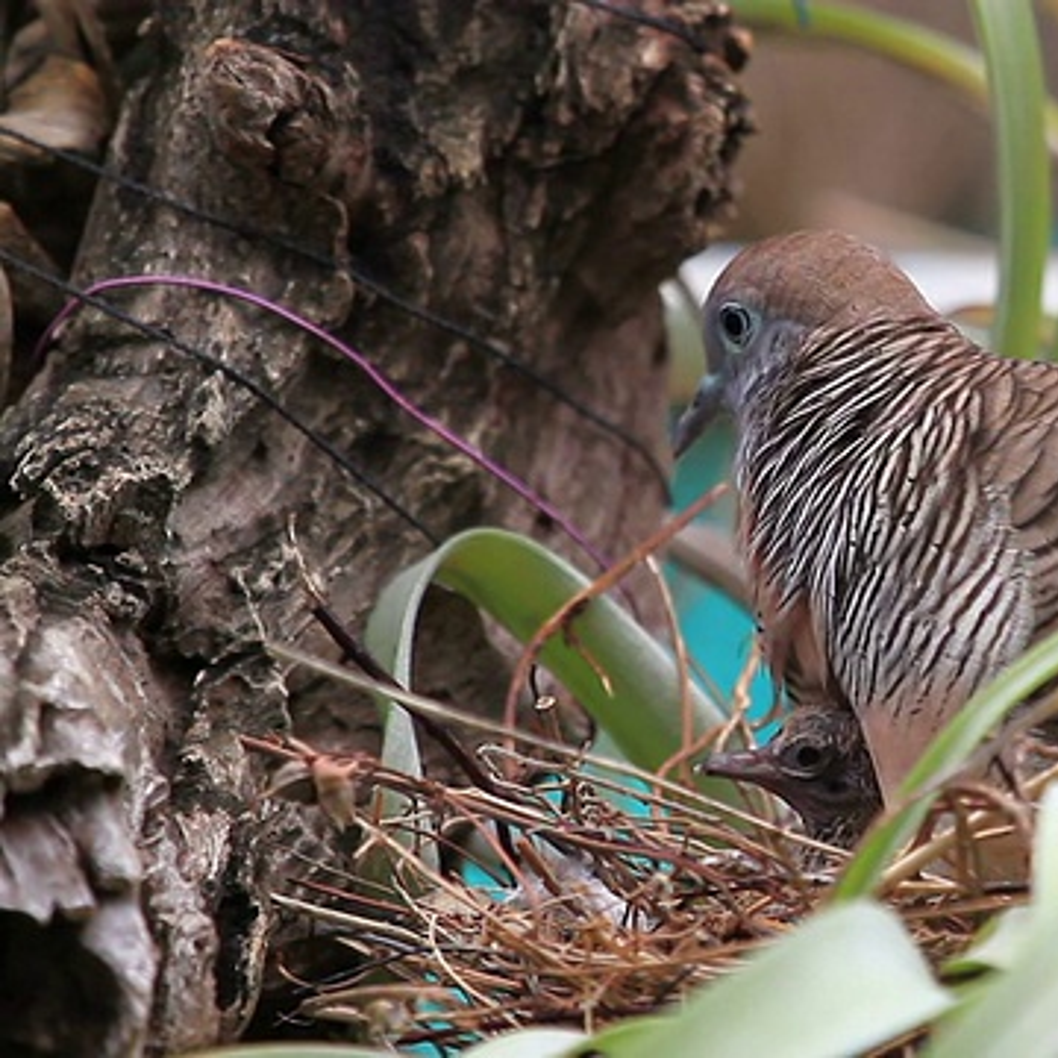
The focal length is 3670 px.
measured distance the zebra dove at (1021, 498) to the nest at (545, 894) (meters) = 0.098
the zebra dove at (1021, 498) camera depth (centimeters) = 58.2
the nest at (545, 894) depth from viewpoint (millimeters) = 575
